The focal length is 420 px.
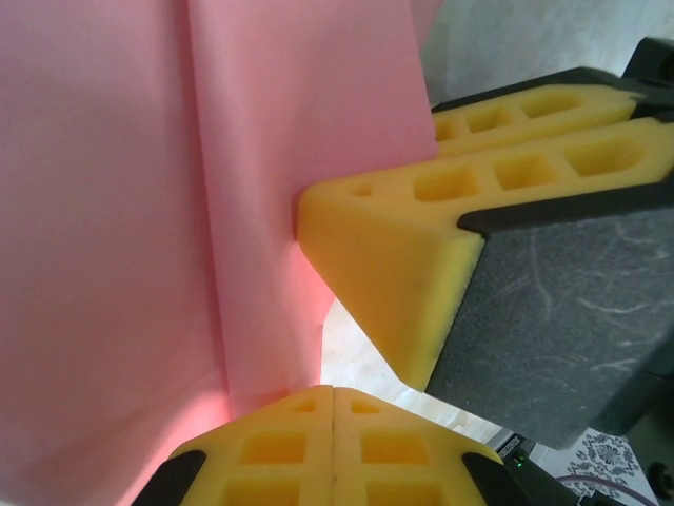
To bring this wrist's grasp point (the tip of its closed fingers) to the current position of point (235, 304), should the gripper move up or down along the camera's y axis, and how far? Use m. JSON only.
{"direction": "up", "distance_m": 0.025}

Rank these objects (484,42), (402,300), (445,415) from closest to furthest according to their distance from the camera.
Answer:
1. (402,300)
2. (484,42)
3. (445,415)

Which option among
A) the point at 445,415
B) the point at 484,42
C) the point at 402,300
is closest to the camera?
the point at 402,300

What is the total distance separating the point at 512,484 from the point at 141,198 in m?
0.069

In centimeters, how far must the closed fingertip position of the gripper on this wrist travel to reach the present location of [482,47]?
9.9

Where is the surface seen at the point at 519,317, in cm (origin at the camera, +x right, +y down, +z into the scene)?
(2.8, 0.9, 6.0)

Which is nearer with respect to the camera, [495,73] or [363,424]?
[363,424]

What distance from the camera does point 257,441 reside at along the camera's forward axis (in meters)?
0.071

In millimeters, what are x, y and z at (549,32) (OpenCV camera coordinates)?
(68, -70, 128)

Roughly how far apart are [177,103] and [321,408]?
0.059 m

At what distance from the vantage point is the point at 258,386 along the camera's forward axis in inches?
3.38

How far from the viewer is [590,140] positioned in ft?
0.222

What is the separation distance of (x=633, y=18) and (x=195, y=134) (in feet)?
0.630

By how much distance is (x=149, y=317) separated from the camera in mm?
76

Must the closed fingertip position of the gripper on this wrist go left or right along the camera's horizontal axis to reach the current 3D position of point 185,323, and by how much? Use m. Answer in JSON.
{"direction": "left", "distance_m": 0.029}

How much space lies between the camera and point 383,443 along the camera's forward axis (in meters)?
0.072

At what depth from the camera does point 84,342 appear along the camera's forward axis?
7.0 cm

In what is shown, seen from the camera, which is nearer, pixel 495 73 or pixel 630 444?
pixel 630 444

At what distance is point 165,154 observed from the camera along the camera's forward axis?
64 mm

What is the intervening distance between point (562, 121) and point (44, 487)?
119 mm

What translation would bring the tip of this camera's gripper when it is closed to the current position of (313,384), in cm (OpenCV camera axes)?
(-0.5, -0.4, 0.4)

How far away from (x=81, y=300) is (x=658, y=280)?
0.281ft

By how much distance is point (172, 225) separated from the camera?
7.0 centimetres

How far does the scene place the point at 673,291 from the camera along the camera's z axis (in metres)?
0.055

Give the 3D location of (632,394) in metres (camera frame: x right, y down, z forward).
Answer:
(0.050, 0.023, 0.068)

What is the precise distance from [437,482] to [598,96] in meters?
0.076

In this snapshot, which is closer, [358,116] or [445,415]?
[358,116]
